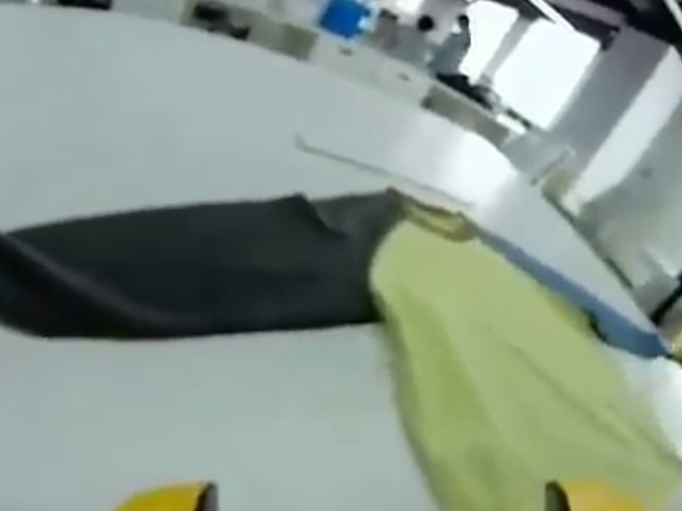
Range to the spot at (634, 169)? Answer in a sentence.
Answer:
The camera sees the spot at (634, 169) at a depth of 3.895 metres.
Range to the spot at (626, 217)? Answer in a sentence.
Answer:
The camera sees the spot at (626, 217) at a depth of 3.919 metres.
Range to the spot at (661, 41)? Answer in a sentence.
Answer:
The camera sees the spot at (661, 41) at a depth of 2.922 metres.
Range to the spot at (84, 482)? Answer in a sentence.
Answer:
The camera sees the spot at (84, 482) at a depth of 0.123 metres.
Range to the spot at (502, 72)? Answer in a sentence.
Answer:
The camera sees the spot at (502, 72) at a depth of 5.257 metres.
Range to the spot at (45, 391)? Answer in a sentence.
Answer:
The camera sees the spot at (45, 391) at a depth of 0.143 metres.
